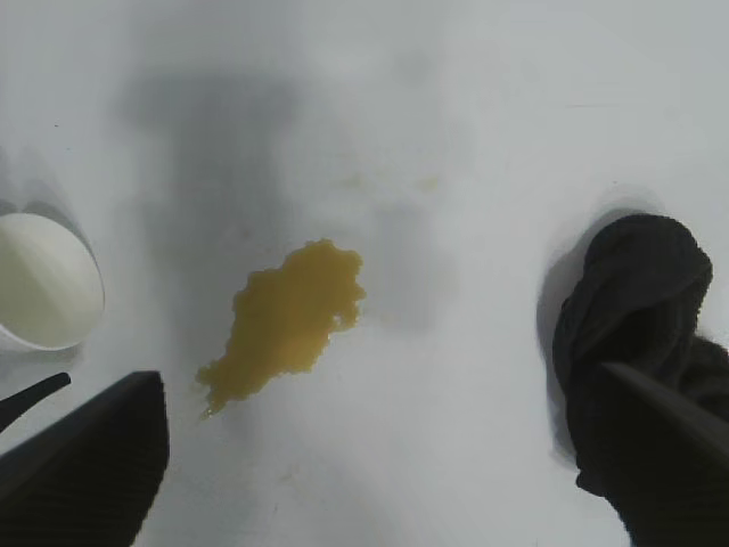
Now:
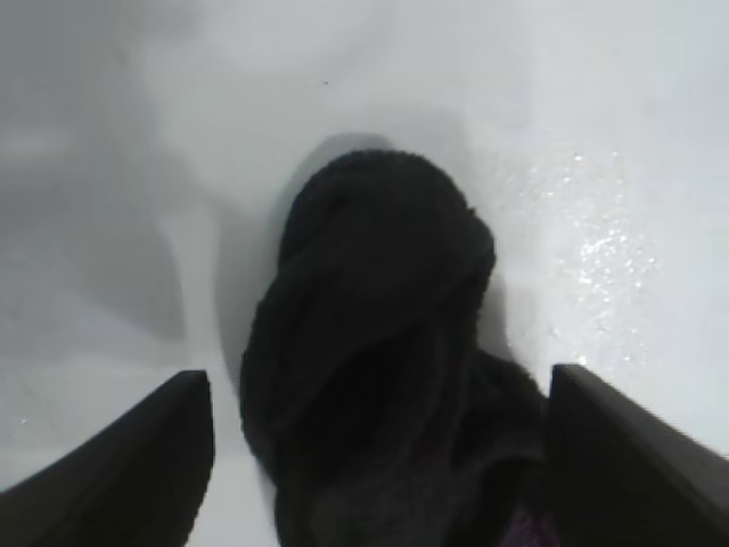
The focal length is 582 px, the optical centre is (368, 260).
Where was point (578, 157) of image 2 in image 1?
out of view
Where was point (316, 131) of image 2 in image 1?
[606, 207]
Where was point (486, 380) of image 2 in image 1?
[700, 350]
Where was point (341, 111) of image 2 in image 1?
[621, 197]
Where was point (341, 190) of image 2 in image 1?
[627, 232]
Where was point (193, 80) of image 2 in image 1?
[542, 178]
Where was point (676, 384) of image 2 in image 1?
out of view
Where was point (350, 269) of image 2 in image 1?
[631, 269]
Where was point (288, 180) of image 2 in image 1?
[586, 231]
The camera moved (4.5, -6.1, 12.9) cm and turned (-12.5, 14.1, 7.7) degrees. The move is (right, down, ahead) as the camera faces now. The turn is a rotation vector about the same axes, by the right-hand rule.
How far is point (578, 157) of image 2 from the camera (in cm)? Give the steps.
Same point in image 1: out of view, so can't triangulate
Depth by eye ≈ 13.9 cm
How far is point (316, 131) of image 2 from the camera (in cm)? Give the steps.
Same point in image 1: (606, 207)
Lens distortion: small
With the camera's turn undone = (606, 207) rotated by (12.5, -14.1, -7.7) degrees = (441, 60)
Parallax in x = 441 - 316 = 125 px
Pixels from centre = 441 - 368 = 73 px
Depth = (focal length × move right - pixels from centre × move ahead) / parallax = (582 × 4.5 - 73 × 12.9) / 125 = (2619 - 941.7) / 125 = 1677.3 / 125 = 13.4 cm
